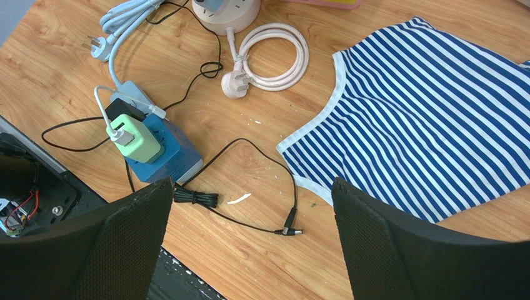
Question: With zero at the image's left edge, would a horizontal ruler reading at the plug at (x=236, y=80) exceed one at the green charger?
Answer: yes

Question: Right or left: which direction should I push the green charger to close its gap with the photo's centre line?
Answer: right

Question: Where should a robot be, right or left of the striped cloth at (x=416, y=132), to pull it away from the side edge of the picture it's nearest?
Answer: left

